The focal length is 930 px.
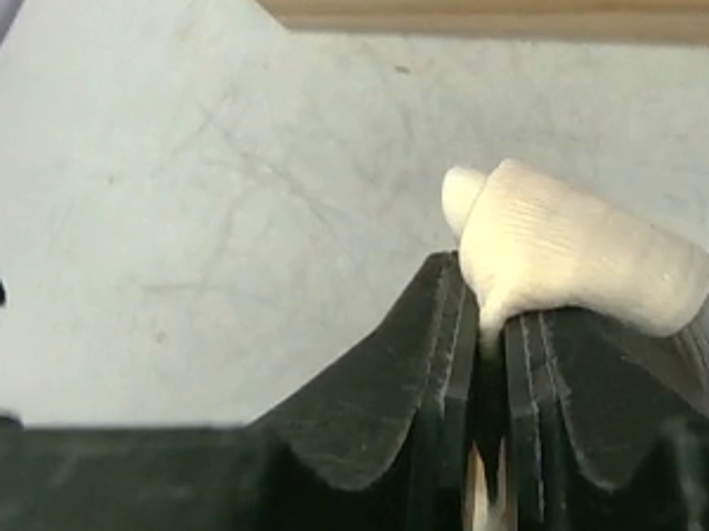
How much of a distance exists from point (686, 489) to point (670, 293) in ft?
0.294

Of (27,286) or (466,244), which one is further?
(27,286)

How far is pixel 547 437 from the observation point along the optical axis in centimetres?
7.9

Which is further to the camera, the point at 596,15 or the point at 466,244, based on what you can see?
the point at 596,15

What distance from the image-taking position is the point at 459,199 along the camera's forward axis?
120 mm

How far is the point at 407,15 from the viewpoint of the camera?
58.8cm

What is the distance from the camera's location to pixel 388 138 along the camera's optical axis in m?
0.592

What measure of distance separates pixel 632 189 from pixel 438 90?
148 mm

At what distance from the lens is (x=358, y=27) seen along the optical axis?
62.3 cm

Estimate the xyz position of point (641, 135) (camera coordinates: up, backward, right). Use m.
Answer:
(0.073, -0.510, 0.163)

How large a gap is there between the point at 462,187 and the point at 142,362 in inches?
20.95

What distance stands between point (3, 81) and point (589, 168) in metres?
0.506

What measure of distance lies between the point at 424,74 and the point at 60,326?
300mm

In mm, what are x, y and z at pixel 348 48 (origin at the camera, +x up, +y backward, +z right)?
(148, -631, -4)

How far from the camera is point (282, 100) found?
64.4 cm

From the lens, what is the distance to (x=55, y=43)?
2.547 feet

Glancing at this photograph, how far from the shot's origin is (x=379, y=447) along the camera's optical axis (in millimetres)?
74

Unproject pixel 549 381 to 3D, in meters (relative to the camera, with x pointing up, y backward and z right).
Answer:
(-0.011, -0.090, 0.019)

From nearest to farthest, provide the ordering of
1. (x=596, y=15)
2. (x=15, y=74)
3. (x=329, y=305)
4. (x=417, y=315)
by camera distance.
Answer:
(x=417, y=315) → (x=596, y=15) → (x=329, y=305) → (x=15, y=74)

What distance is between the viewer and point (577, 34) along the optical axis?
1.776 ft

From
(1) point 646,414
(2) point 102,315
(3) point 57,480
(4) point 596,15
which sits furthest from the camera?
(2) point 102,315

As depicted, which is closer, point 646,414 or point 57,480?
point 57,480

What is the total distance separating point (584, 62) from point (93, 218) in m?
0.364
